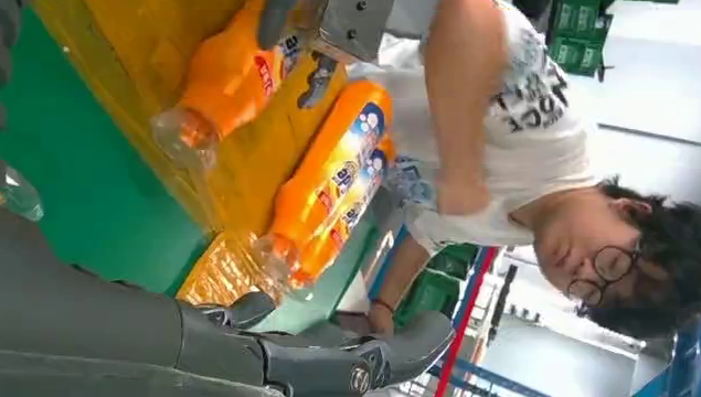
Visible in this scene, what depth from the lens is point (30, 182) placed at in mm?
311

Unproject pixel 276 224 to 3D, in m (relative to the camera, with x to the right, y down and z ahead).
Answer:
(-0.094, 0.033, 0.599)

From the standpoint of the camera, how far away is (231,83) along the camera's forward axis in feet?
1.300

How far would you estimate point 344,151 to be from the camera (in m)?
0.651

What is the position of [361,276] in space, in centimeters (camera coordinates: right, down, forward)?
(2.1, 16.0, 97.6)

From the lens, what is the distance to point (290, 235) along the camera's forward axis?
0.594 m

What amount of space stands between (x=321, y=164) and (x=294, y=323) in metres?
0.279

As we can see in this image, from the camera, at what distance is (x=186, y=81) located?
0.411 metres

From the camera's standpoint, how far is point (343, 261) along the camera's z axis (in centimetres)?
87.0

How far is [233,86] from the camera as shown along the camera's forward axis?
0.398 metres

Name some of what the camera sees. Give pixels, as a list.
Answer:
- person [516,105]

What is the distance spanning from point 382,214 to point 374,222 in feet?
0.111

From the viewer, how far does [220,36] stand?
1.311 feet
